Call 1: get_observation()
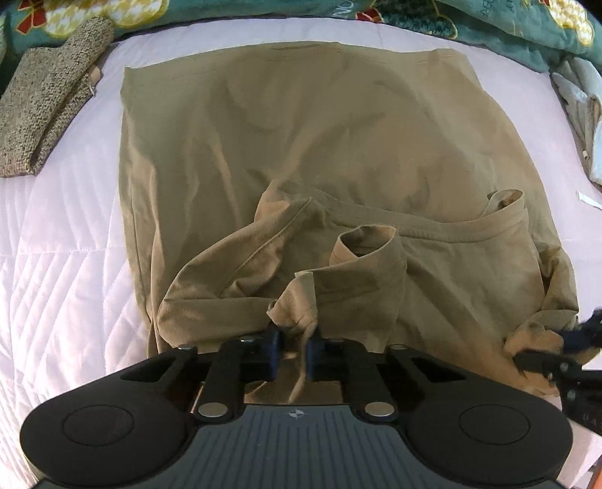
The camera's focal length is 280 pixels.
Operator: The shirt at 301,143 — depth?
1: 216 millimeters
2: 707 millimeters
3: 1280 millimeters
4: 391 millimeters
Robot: 1
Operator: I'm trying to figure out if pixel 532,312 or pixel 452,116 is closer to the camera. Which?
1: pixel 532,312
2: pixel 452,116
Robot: 1
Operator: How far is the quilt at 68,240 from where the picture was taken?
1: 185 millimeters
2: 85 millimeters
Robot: 1
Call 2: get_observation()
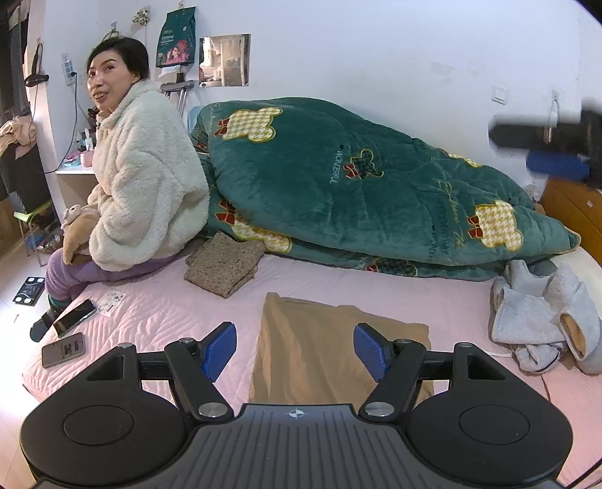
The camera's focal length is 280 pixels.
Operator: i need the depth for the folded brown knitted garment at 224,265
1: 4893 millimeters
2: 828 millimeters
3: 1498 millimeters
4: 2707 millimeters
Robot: 2
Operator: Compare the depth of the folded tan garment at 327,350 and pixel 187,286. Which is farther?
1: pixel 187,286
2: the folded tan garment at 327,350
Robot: 1
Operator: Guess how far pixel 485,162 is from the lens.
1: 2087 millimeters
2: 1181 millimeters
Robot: 2
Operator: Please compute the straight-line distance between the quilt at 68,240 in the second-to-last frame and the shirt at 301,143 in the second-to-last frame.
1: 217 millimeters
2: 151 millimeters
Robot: 1
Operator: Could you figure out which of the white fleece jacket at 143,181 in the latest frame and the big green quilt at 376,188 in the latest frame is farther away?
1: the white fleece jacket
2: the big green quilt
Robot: 2
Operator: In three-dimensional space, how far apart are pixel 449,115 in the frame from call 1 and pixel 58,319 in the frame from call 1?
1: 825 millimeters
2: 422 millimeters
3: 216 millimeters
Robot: 2
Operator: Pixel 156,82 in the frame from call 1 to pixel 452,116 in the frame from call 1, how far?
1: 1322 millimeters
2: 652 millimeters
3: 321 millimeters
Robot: 3
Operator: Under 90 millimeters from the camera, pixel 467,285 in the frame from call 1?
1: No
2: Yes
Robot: 1
